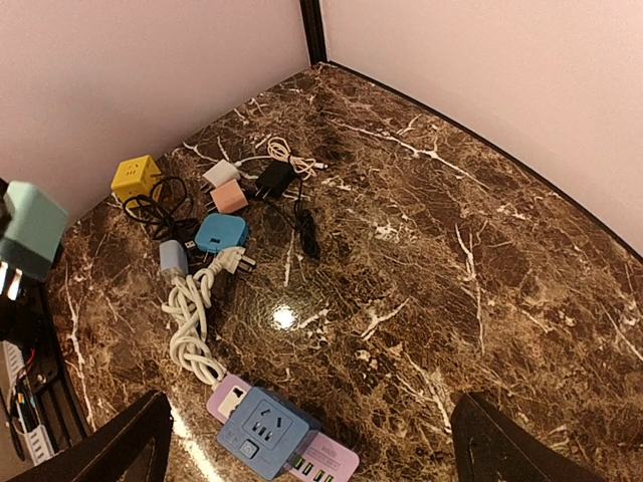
The physical width of the plug at (277, 176) comes out to 39mm.
From the viewpoint of this photo, the purple power strip at (332, 457) is 272mm away.
The distance from the yellow cube at (137, 175) to the blue square adapter at (222, 231) is 175mm.
The longest side of the plug at (277, 176) is approximately 61mm.
